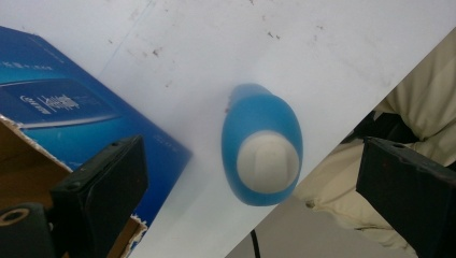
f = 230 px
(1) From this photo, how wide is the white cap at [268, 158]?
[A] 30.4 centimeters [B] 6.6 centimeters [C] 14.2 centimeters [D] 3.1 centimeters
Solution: D
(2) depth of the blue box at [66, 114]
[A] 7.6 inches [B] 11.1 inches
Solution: A
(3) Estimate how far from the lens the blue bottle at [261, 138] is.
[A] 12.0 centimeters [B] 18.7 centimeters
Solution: A
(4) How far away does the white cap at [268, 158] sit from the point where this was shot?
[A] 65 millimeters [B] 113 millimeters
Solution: B
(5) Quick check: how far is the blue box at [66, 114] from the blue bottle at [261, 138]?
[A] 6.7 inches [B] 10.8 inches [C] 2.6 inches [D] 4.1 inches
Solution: A
